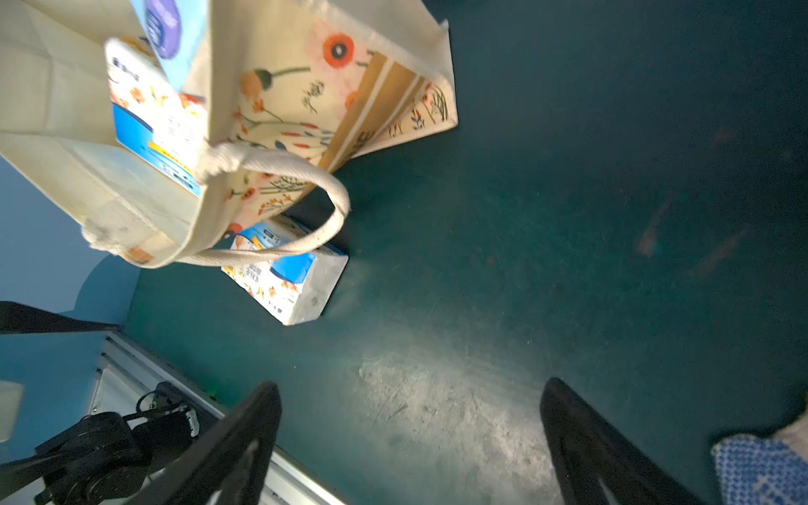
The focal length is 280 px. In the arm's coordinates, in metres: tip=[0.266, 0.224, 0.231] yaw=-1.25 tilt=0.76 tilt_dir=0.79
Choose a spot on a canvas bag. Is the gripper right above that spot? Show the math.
Canvas bag: at (141, 218)
Spot straight below the gripper: (488, 337)
Error right in the image ≈ -0.245 m
Error up in the image ≈ 0.093 m
Image right, in the arm's axes = (cos(yaw), sin(yaw)) = (cos(-1.25), sin(-1.25)) = (0.315, -0.949)
Image up, in the arm's axes = (-sin(yaw), cos(yaw)) = (0.949, 0.315)
Move = error right × image right + error up × image up = -0.245 × (0.315, -0.949) + 0.093 × (0.949, 0.315) = (0.011, 0.262) m
Target = tip + move = (0.266, 0.224) + (0.011, 0.262) = (0.277, 0.486) m
Length of the move = √(0.011² + 0.262²) = 0.262 m
Lined up (within 0.02 m)? 0.262 ≥ 0.02, so no
